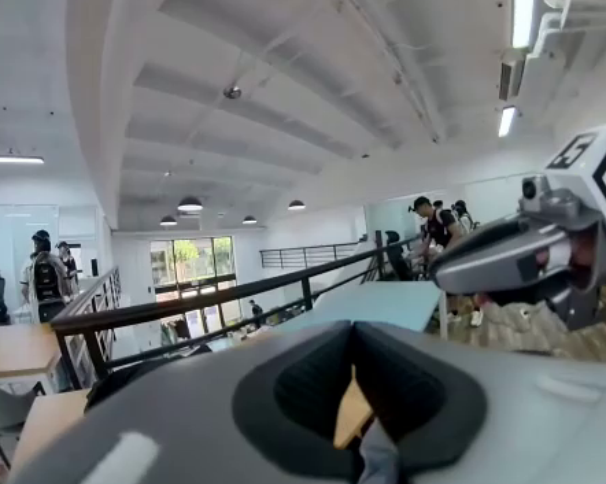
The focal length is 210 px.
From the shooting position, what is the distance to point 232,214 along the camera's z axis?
7157mm

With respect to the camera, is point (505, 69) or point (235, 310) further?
point (235, 310)

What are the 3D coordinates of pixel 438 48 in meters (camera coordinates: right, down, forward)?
(1.625, -2.510, 1.611)

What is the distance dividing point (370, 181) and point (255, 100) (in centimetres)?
352.0

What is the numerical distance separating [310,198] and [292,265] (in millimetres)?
2189

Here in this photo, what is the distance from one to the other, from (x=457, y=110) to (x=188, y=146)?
5.731 m

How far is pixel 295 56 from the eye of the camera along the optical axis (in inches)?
83.14

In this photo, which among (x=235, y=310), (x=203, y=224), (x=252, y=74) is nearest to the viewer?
(x=252, y=74)

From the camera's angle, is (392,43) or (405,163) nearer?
(392,43)

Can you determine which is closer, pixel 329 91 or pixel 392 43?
pixel 392 43

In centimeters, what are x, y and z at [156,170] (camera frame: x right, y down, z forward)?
(-383.3, -170.4, 481.2)

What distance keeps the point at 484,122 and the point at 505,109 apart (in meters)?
1.806

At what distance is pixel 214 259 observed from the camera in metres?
6.975

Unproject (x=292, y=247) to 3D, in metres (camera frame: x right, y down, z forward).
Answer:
(-0.327, 0.175, 6.588)

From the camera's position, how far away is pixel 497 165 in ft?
10.455

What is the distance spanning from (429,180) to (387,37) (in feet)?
11.888

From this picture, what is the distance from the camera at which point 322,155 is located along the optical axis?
568.0 centimetres

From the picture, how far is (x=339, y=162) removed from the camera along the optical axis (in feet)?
19.053

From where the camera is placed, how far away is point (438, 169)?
4.129 metres

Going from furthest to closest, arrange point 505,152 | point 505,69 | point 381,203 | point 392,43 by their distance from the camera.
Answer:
1. point 381,203
2. point 505,152
3. point 392,43
4. point 505,69

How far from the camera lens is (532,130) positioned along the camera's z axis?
2450mm

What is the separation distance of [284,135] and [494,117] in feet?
16.014

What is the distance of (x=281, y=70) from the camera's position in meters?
2.276
